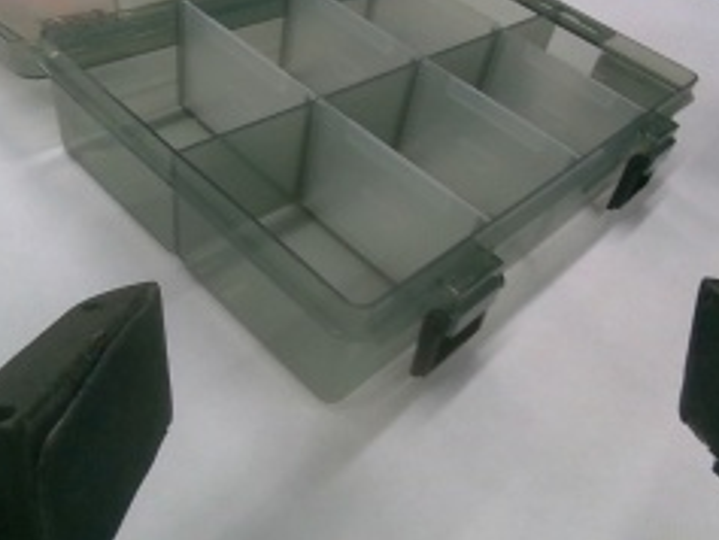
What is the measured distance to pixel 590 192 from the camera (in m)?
0.229

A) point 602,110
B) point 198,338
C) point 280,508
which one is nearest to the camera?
point 280,508

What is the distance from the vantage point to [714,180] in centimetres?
28.6

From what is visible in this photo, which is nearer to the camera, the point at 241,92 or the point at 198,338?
the point at 198,338

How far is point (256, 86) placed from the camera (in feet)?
0.677

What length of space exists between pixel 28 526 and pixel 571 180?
0.173 m

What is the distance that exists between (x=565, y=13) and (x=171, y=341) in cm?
21.7

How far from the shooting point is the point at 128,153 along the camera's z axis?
17.8 centimetres

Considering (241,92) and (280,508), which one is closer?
(280,508)

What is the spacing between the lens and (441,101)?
0.220 metres

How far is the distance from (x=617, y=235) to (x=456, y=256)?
0.374 ft

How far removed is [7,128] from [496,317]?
17.0cm

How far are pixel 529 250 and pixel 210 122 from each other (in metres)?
0.118

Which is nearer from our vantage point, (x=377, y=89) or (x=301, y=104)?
(x=301, y=104)

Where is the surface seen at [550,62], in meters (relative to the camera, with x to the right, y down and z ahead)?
(0.070, -0.076, 0.240)

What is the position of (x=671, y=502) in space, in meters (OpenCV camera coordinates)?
(0.082, 0.061, 0.170)

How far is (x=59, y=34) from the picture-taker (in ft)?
0.613

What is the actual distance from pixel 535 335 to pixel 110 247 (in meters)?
0.129

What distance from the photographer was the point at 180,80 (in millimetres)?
233

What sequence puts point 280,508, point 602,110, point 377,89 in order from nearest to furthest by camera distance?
point 280,508 → point 377,89 → point 602,110

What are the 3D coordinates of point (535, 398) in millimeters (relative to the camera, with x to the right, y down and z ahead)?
(49, 36, 184)

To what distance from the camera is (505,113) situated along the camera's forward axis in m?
0.205

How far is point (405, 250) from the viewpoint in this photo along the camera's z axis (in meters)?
0.191
